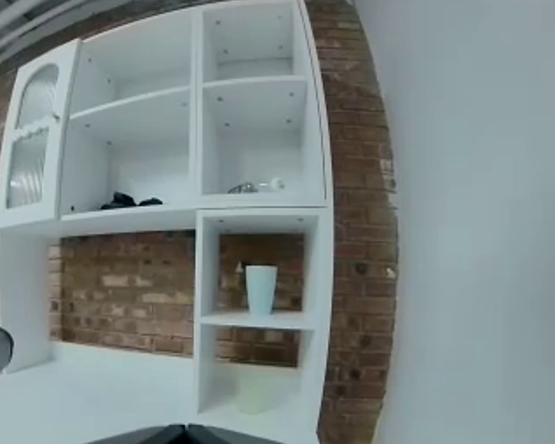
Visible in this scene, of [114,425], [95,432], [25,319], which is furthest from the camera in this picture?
[25,319]

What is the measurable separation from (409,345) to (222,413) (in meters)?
0.61

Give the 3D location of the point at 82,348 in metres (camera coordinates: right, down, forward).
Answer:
(-0.699, 0.437, 0.706)

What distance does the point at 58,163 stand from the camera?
603 millimetres

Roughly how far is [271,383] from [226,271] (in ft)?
1.30

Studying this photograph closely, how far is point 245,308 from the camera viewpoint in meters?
0.85

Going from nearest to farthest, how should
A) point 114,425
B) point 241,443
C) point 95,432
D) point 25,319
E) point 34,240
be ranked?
point 241,443 < point 95,432 < point 114,425 < point 25,319 < point 34,240

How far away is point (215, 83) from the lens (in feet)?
2.20

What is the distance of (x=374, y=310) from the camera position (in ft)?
2.93

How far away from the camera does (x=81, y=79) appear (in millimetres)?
722

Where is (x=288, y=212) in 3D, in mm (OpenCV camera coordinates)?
(25, -21, 605)

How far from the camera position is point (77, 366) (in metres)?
0.67

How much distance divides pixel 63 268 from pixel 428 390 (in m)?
1.36

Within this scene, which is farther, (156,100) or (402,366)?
(402,366)

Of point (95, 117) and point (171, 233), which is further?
point (171, 233)

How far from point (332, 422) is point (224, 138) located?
105.5cm

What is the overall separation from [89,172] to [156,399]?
2.486ft

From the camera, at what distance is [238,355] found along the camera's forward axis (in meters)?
0.82

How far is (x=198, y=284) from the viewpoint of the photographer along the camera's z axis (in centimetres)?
55.7

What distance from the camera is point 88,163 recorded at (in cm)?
73.9

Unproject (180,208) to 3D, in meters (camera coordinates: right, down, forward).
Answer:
(-0.218, -0.037, 0.593)

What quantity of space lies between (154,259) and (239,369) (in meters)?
0.50

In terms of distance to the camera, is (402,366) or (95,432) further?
(402,366)
